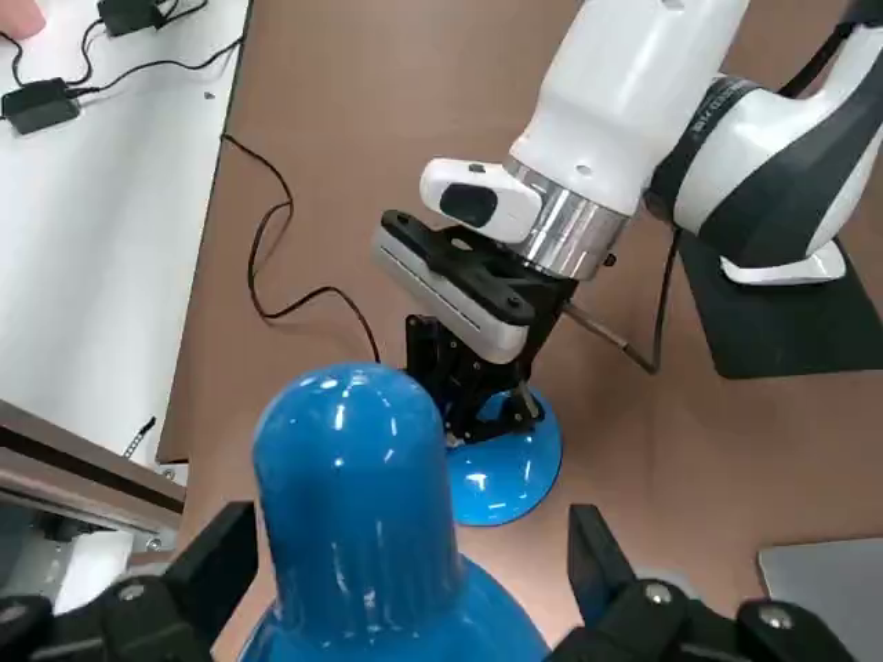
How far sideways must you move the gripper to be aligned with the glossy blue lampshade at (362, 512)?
1.1 cm to the left
